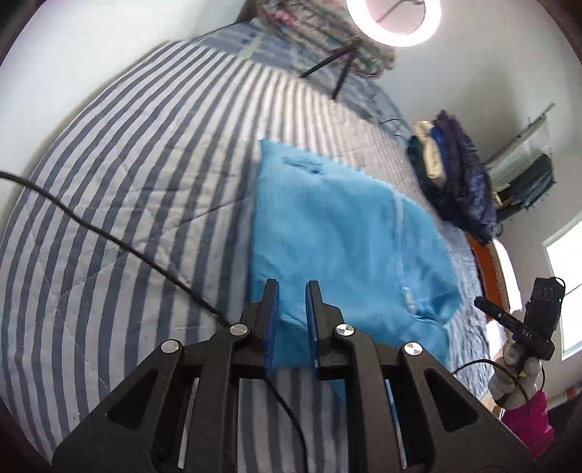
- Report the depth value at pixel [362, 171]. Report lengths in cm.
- ~37.6 cm
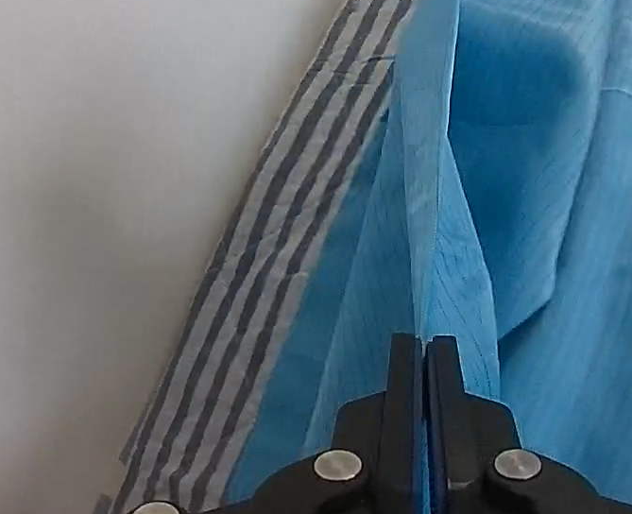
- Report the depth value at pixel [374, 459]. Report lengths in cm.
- ~8.8 cm
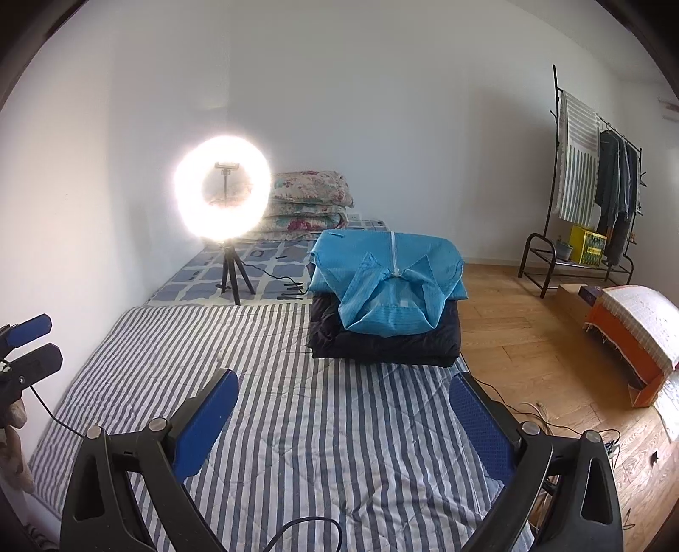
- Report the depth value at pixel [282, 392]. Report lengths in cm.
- ~49.0 cm
